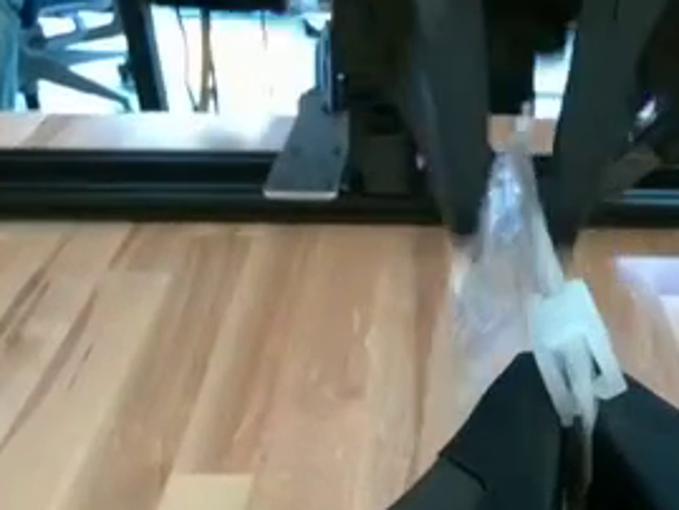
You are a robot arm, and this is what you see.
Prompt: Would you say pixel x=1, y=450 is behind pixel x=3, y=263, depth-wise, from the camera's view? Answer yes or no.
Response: No

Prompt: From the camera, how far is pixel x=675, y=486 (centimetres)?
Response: 6.4 centimeters

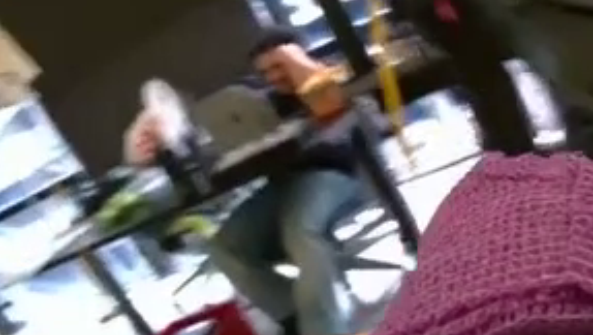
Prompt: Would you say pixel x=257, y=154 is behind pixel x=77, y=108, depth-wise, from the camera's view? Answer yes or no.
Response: No

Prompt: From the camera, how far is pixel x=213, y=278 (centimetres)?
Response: 357.8 centimeters

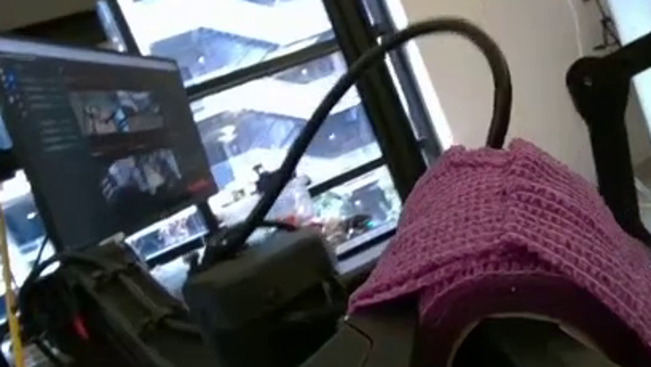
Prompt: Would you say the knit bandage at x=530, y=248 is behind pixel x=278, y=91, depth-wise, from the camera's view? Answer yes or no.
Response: No

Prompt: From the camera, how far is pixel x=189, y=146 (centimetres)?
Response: 126.3 centimeters

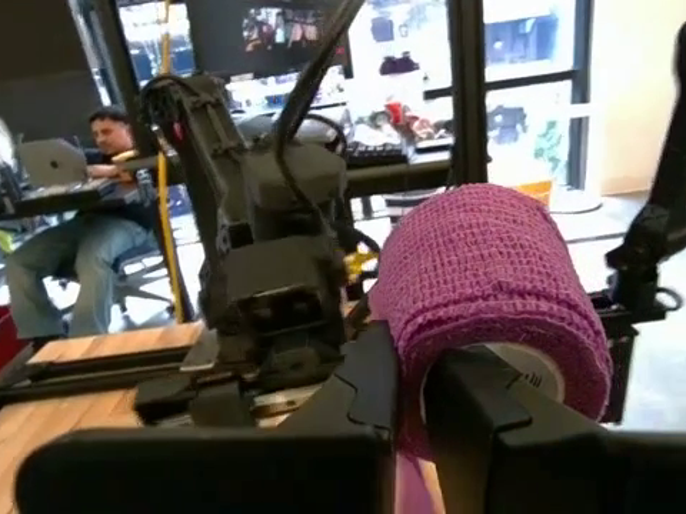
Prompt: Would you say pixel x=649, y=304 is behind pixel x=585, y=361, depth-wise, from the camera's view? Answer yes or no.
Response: Yes

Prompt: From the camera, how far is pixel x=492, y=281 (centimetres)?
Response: 9.0 centimeters

